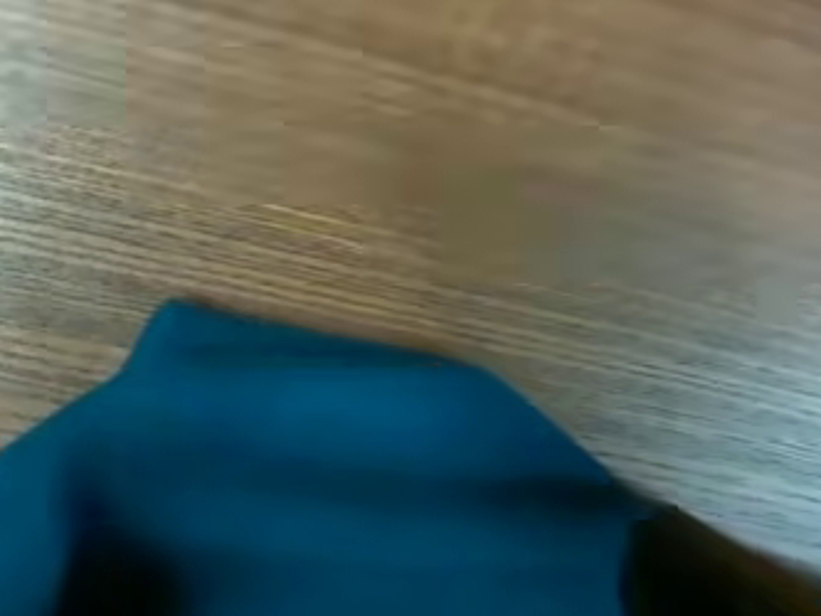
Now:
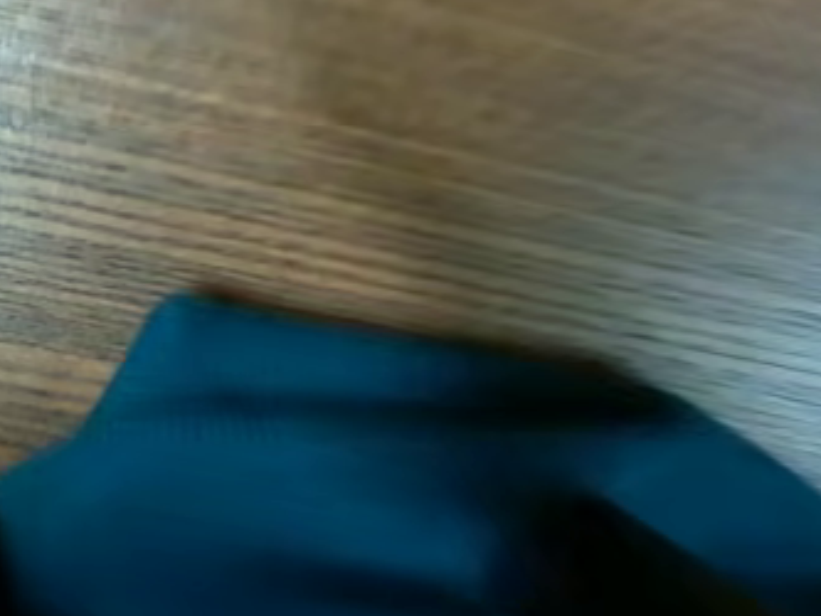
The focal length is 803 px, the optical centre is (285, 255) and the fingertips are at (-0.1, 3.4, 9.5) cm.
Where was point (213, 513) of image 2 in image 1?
[190, 442]
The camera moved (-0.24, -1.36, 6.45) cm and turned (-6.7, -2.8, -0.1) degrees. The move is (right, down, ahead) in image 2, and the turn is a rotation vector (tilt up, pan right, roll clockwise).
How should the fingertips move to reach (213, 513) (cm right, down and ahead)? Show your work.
Same point in image 1: (190, 442)
Lens distortion: small
Without the rotation = (190, 442) rotated by (6.7, 2.8, 0.1) degrees = (231, 344)
Shift in y = 344 − 513 = -169 px
Pixels from centre = 344 − 255 = 89 px
Depth = (focal length × move down − pixels from centre × move ahead) ÷ shift = (803 × (-1.36) − 89 × 6.45) ÷ (-169) = (-1092.08 − 574.05) ÷ (-169) = -1666.13 ÷ (-169) = 9.9 cm
Right of the camera = (x − centre x) × depth ÷ focal length = (213 − 285) × 9.9 ÷ 803 = -0.9 cm
Down from the camera = (y − centre y) × depth ÷ focal length = (513 − 255) × 9.9 ÷ 803 = 3.2 cm
Offset = (right, down, depth) − fingertips = (-0.9, 3.2, 9.9) − (-0.1, 3.4, 9.5) = (-0.8, -0.2, 0.4) cm
Between the fingers? yes
